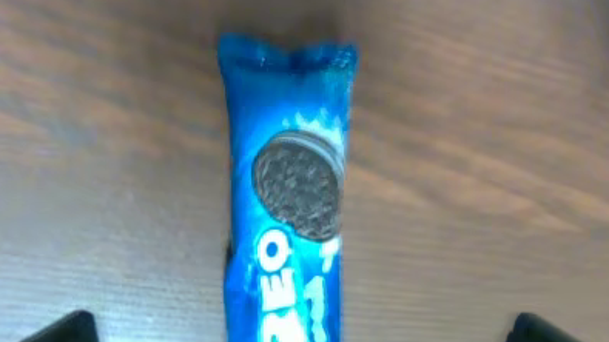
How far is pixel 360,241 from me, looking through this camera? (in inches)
Depth: 9.6 in.
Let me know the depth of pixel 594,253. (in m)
It's roughly 0.293 m from the lens.
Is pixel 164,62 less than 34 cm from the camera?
yes
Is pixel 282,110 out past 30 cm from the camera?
no
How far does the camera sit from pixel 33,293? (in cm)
Roughly 20.0 cm from the viewpoint.
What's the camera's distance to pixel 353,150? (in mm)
244 mm from the camera.
